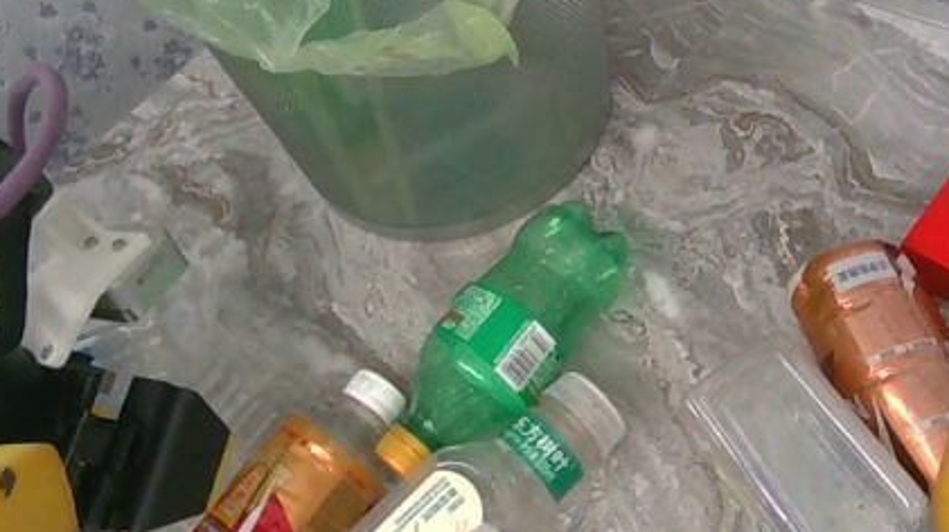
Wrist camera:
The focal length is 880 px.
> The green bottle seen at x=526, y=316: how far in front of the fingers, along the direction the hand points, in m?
0.281 m
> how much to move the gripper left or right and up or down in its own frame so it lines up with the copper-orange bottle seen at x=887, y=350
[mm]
right: 166 mm and down: 164 mm
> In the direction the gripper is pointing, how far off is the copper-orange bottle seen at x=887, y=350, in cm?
22.8 cm
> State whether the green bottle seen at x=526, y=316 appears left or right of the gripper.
right
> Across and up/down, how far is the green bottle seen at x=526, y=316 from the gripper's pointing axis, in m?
right: 0.015 m and down: 0.184 m
